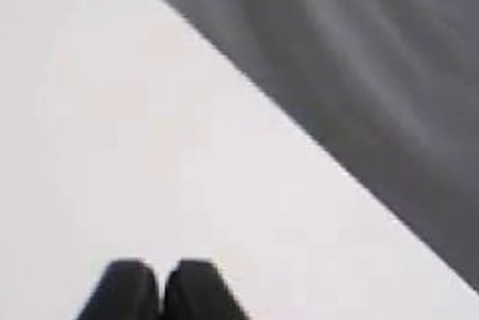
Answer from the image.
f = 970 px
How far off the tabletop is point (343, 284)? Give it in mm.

0 mm

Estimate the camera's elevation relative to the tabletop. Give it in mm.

519 mm

